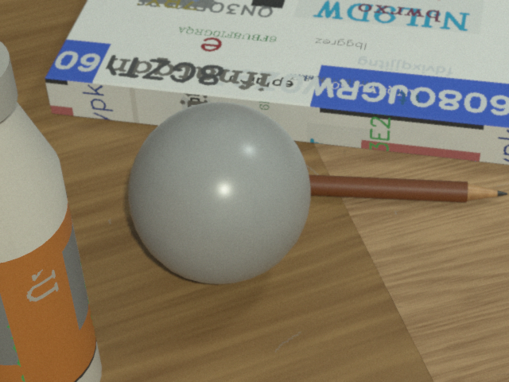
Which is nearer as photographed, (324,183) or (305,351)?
(305,351)

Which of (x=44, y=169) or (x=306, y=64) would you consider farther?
(x=306, y=64)

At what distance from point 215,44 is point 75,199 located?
9.6 centimetres

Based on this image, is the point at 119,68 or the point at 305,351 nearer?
the point at 305,351

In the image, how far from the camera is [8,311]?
35.4cm

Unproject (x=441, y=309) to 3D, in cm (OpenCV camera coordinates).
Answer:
(6.9, 4.3, 42.8)

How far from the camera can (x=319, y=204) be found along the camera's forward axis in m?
0.470

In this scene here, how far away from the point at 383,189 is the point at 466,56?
79 mm

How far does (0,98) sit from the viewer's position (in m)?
0.316

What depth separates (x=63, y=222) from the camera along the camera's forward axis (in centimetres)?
35.2

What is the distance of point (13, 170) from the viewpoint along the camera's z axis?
328mm

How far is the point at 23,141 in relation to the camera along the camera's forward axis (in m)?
0.330

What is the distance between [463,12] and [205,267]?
19.3 centimetres

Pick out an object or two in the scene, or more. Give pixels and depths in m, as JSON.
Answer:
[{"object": "pen", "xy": [398, 189], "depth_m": 0.464}]

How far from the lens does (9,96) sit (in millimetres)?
320

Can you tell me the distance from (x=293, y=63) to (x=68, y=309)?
0.178m

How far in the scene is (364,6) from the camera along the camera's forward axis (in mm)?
531

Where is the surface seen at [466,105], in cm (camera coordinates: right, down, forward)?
(8.7, -3.5, 47.8)
